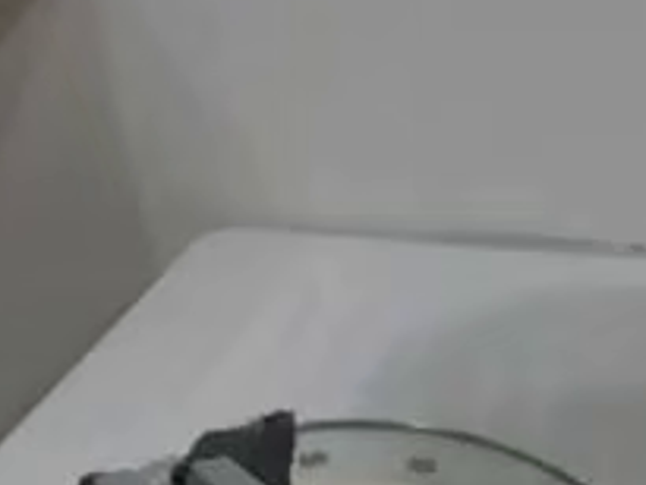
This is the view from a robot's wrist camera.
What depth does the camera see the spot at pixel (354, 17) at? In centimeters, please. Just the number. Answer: 72.8
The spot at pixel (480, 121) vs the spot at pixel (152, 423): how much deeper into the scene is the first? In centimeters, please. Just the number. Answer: 16.1
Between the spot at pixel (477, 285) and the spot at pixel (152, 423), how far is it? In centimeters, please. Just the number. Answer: 24.2
